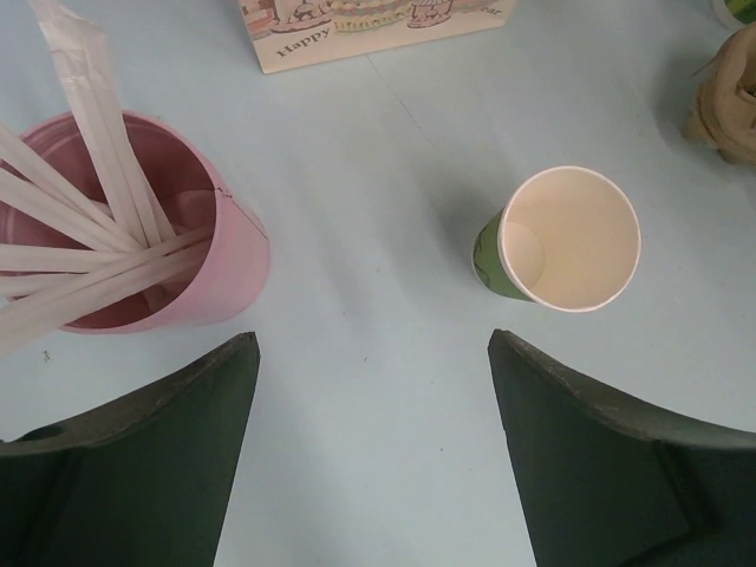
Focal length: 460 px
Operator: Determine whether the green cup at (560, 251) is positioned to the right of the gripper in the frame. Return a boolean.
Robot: true
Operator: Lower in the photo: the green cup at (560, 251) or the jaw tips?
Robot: In the photo, the jaw tips appear lower than the green cup at (560, 251).
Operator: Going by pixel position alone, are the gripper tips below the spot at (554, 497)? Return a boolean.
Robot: False.
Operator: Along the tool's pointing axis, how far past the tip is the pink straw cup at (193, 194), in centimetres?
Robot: Looks like 19.7 centimetres.
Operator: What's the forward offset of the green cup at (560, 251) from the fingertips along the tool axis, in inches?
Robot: Roughly 6.6 inches.
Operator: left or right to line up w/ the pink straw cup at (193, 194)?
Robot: Left for the pink straw cup at (193, 194).
